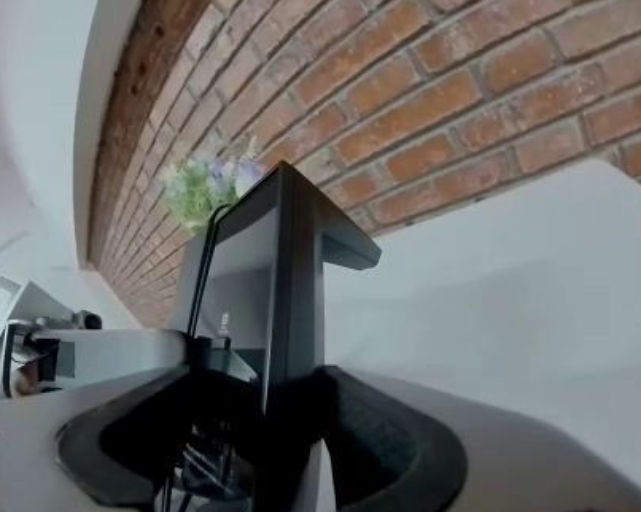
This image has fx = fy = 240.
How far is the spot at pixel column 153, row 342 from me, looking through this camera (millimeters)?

92

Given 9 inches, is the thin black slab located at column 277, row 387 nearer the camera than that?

yes

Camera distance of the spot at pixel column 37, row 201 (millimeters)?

1196

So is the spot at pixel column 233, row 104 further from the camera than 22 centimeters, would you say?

yes

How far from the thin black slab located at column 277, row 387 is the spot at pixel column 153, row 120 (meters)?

0.700

